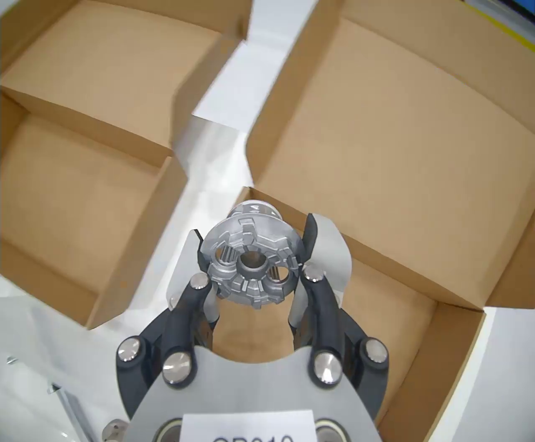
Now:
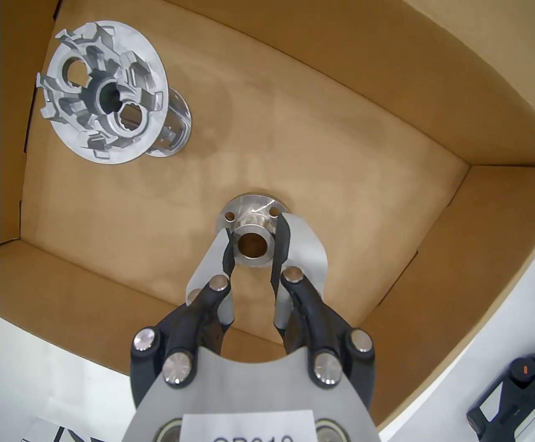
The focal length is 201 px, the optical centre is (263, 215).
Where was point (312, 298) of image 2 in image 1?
on the gripper
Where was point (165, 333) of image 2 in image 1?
on the gripper
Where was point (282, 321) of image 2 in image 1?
on the gripper
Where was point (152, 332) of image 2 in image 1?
on the gripper
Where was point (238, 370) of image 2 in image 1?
on the gripper
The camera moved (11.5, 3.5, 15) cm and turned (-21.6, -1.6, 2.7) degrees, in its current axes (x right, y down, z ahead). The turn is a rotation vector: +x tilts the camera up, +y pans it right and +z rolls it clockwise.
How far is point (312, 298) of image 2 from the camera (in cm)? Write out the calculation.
In image 1: it moves with the camera, so can't triangulate
Depth ≈ 7.9 cm
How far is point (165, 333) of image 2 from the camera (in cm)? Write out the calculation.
In image 1: it moves with the camera, so can't triangulate
Depth ≈ 7.0 cm
